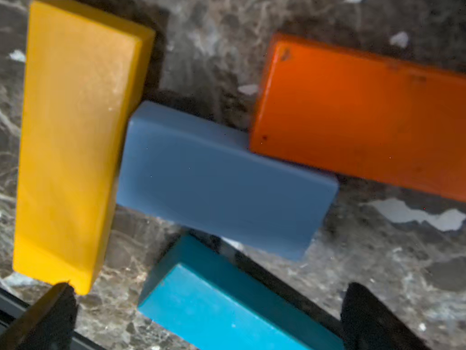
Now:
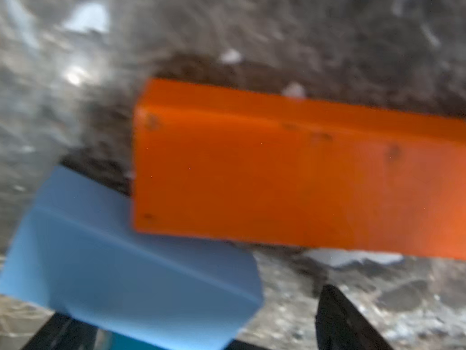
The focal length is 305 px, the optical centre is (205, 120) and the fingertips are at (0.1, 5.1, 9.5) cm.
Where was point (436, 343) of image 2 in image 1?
out of view
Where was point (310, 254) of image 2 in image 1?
[375, 204]
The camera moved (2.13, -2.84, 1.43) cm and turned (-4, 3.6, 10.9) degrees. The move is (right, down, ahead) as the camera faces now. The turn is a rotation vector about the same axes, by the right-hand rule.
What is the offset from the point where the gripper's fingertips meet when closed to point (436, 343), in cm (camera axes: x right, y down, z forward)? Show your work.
Same point in image 1: out of view, so can't triangulate
Depth ~ 11.3 cm
Right of the camera ~ 8.6 cm
Down from the camera ~ 7.7 cm
Offset = (right, down, depth) - fingertips = (8.6, 7.7, 11.3) - (0.1, 5.1, 9.5) = (8.5, 2.6, 1.8) cm
Between the fingers? no
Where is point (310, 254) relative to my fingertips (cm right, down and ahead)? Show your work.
Same point in image 1: (375, 204)
Lens distortion: small
Without the rotation = (375, 204) rotated by (4, -3.6, -10.9) degrees = (359, 149)
Shift in y = 149 - 254 = -105 px
Pixels from centre = 149 - 120 = 29 px
Depth = (focal length * move down - pixels from centre * move ahead) / shift = (305 * (-2.84) - 29 * 1.43) / (-105) = (-866.2 - 41.47) / (-105) = -907.67 / (-105) = 8.6 cm
Right of the camera ~ 3.0 cm
Down from the camera ~ 3.5 cm
Offset = (right, down, depth) - fingertips = (3.0, 3.5, 8.6) - (0.1, 5.1, 9.5) = (2.9, -1.6, -0.9) cm
Between the fingers? maybe
